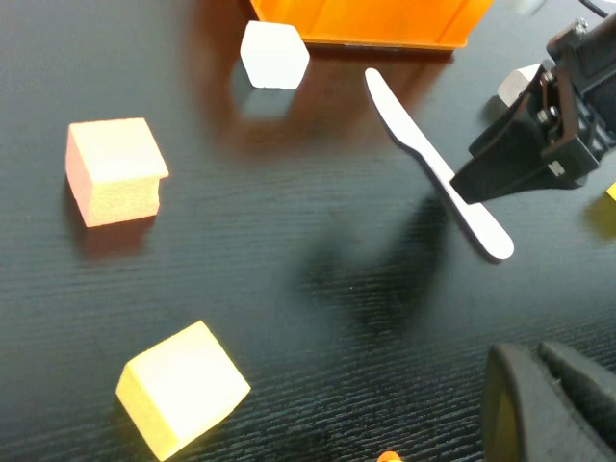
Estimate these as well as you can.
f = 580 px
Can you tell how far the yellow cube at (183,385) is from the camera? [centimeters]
23.1 centimeters
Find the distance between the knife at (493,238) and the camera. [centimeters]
40.4 centimeters
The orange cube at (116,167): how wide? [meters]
0.051 meters
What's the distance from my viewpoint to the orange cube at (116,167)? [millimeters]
279 millimeters
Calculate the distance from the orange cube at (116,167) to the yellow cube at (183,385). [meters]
0.112 meters
